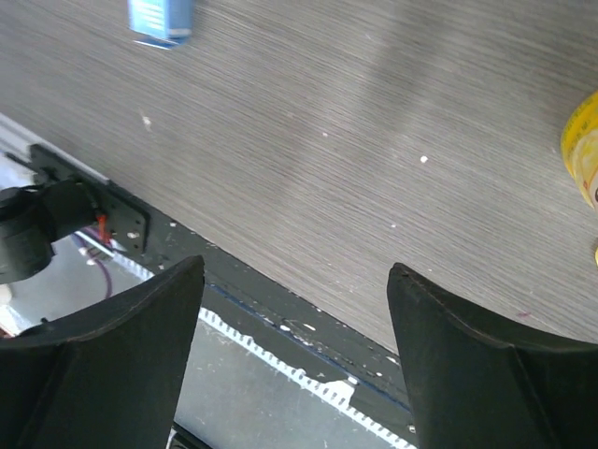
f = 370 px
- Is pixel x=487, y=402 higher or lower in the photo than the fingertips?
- lower
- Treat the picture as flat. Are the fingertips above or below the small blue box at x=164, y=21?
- below
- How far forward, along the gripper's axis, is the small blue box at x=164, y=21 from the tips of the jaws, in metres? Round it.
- approximately 0.22 m
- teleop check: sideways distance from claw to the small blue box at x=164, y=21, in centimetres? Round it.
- left 10 cm
